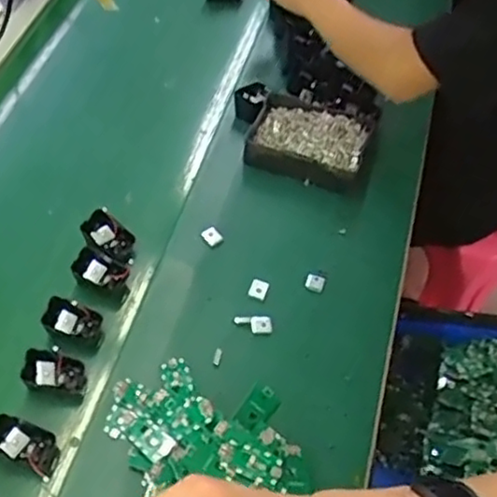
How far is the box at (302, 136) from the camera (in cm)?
95.5
